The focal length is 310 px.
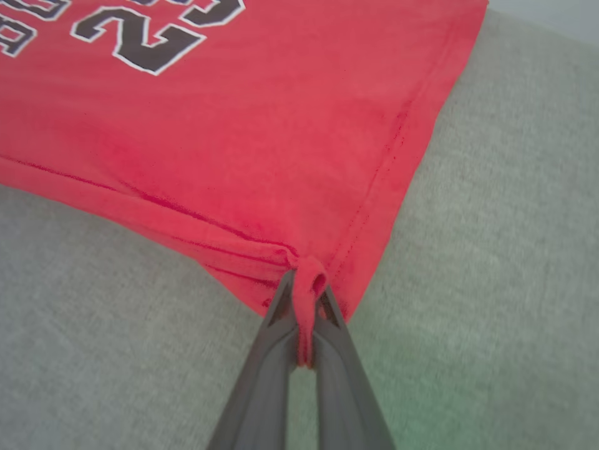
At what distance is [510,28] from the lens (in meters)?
0.210

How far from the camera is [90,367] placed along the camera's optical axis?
0.125 meters

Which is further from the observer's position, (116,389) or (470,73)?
(470,73)

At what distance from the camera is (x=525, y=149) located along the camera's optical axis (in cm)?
16.1

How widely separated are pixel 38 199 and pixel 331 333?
158 millimetres

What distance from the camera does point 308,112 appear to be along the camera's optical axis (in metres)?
0.154

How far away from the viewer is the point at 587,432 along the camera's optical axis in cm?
11.5

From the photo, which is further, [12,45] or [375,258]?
[12,45]

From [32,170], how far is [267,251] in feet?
0.400

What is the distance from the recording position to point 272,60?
168mm

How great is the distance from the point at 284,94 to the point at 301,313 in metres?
0.120

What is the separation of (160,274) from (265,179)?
62 millimetres

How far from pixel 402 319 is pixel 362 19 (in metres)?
0.165

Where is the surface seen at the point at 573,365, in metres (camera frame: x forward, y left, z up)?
(0.123, -0.113, -0.058)

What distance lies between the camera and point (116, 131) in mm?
146

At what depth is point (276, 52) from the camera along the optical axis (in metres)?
0.170

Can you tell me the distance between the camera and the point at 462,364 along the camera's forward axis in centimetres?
12.3

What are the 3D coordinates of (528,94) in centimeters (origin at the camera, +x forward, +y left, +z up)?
(17.9, -13.6, 7.8)

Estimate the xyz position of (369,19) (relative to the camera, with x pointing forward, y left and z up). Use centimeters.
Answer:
(17.5, -4.0, 11.8)

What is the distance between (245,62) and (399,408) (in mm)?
180
